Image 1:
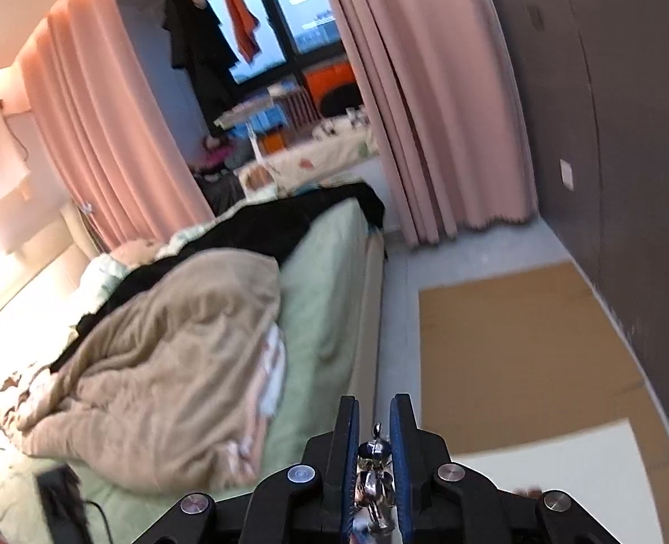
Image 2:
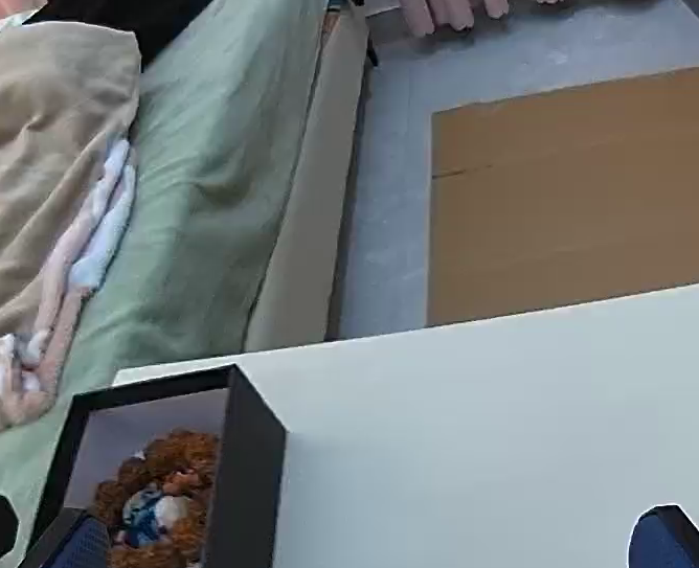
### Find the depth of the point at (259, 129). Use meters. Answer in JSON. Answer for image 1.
{"answer_m": 2.27}

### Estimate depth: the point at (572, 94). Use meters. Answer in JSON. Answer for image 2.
{"answer_m": 1.25}

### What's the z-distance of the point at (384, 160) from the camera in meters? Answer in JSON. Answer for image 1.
{"answer_m": 1.48}

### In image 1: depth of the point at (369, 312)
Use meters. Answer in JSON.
{"answer_m": 1.08}

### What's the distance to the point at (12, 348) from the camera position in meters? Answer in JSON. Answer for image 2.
{"answer_m": 0.43}

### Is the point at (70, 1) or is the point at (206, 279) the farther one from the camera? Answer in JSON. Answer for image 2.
{"answer": "point at (70, 1)"}

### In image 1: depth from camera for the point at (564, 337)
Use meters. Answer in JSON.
{"answer_m": 0.91}

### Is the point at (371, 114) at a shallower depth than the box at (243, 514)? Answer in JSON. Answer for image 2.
{"answer": false}

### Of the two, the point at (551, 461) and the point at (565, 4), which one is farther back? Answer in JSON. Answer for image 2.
{"answer": "point at (565, 4)"}

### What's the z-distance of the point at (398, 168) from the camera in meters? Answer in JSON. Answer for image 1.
{"answer_m": 1.51}

